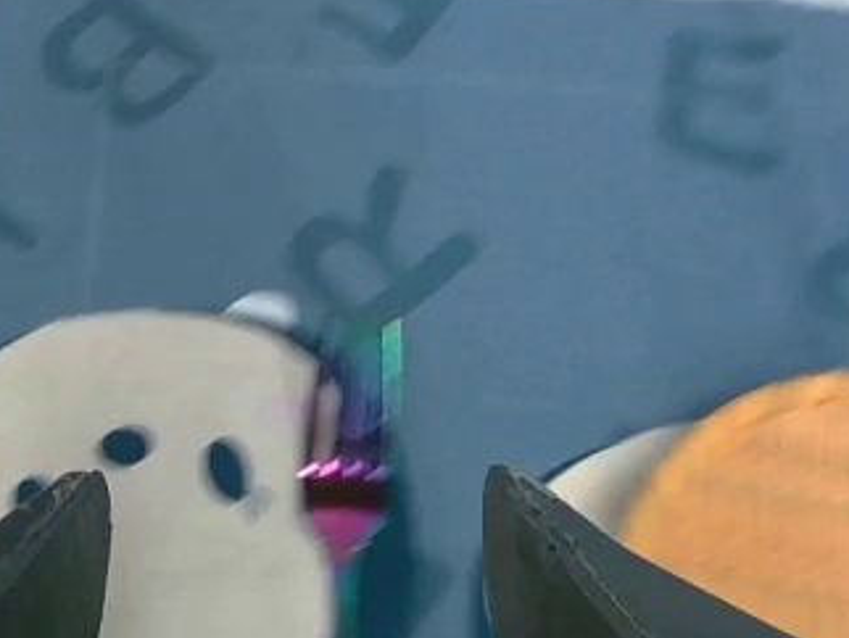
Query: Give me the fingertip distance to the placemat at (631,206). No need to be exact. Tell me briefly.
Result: The separation between the fingertips and the placemat at (631,206) measures 24 centimeters.
